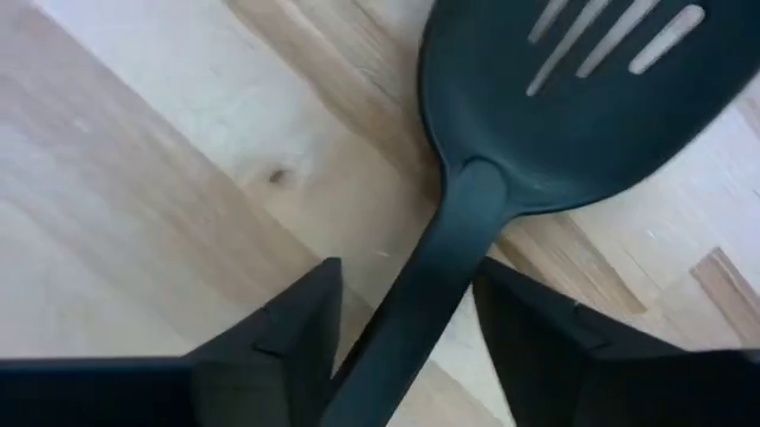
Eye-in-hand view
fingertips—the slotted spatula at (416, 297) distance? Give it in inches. ~0.5 inches.
